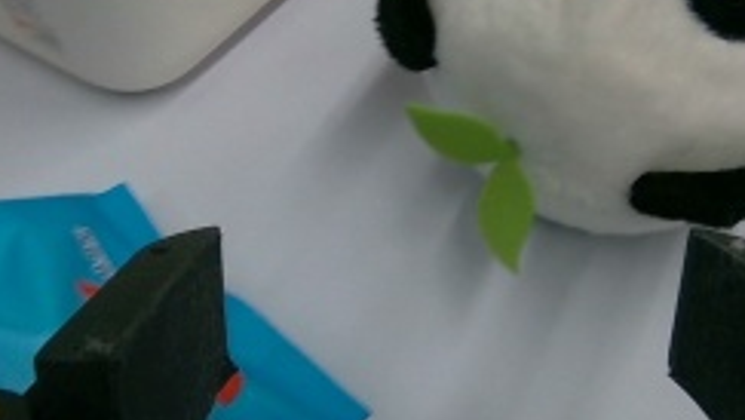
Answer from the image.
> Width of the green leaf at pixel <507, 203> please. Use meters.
Best guess: 0.017 m.
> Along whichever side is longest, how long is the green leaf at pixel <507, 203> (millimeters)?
Best guess, 32 mm.
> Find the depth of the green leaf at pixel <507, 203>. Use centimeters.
The depth is 20.4 cm.
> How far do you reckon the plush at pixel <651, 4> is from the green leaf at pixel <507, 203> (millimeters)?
It comes to 68 mm.
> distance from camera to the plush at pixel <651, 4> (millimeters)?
About 170 mm.
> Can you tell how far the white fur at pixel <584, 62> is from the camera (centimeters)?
It's roughly 17.7 cm from the lens.
